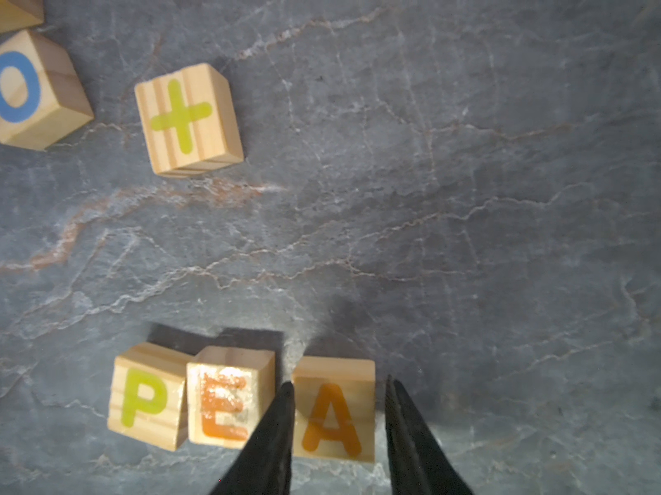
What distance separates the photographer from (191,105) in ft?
0.315

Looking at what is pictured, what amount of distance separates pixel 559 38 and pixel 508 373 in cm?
11.0

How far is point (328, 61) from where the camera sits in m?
0.101

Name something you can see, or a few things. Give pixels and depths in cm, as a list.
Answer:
- grey marbled worktop (498, 215): 9.8 cm

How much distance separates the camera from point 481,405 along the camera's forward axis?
4.12 inches

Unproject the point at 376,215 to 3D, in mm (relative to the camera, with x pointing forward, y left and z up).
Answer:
(104, -18, 11)

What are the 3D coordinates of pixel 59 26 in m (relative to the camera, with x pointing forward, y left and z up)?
(0.115, 0.112, 0.085)

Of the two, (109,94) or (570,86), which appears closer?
(570,86)

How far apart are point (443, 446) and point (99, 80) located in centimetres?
19.4

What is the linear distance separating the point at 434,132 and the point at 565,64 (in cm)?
4.6

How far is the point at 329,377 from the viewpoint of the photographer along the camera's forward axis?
0.098 m

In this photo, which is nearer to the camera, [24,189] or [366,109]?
[366,109]

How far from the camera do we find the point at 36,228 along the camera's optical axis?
126 mm

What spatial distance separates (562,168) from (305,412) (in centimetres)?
11.9

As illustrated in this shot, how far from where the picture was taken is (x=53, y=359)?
5.15 inches

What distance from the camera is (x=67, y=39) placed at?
0.379ft

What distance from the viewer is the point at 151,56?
111 millimetres
